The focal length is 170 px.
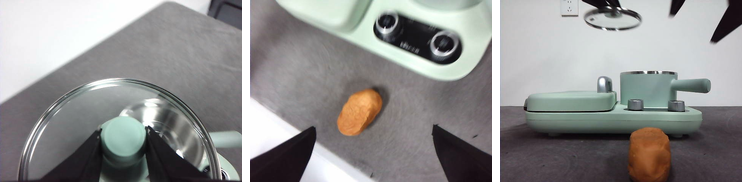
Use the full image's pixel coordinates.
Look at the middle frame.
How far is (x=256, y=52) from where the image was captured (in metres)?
0.405

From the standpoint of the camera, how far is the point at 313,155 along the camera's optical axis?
0.341 metres

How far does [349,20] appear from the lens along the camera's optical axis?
259mm

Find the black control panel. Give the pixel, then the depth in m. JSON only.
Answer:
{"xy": [416, 40], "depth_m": 0.249}

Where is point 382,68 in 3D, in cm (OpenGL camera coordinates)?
(1.6, 4.0, -31.9)

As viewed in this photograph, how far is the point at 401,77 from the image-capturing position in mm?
308

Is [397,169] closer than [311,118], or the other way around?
[397,169]

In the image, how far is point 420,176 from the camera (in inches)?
11.21

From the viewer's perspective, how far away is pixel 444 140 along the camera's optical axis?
0.103m

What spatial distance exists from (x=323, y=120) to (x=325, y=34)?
17.7cm

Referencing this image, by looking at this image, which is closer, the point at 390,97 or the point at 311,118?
the point at 390,97

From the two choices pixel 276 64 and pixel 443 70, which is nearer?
pixel 443 70

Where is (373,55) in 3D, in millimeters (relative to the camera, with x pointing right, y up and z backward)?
(-1, 66, -326)

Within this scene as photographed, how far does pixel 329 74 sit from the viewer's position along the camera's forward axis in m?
0.348

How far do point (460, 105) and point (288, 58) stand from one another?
0.355 metres

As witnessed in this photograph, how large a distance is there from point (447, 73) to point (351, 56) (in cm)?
18.4

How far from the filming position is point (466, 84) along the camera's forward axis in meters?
0.278

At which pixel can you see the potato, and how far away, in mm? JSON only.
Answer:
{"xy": [359, 112], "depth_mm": 276}

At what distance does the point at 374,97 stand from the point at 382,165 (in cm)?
12.4
